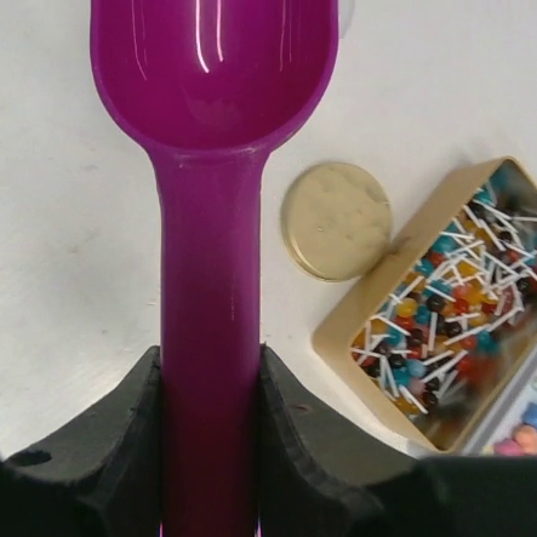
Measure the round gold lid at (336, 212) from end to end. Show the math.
Physical span ≈ 8.3 cm
Edges: (336, 163), (336, 280)
Span in the image = 280 − 163 = 117 px
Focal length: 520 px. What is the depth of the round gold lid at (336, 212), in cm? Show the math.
Depth = focal length × physical span / span in the image = 520 × 8.3 / 117 = 36.9 cm
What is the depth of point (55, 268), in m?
0.323
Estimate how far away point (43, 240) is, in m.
0.321
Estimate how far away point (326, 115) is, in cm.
37.4
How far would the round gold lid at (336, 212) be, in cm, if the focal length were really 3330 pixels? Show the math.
Depth = focal length × physical span / span in the image = 3330 × 8.3 / 117 = 236.2 cm
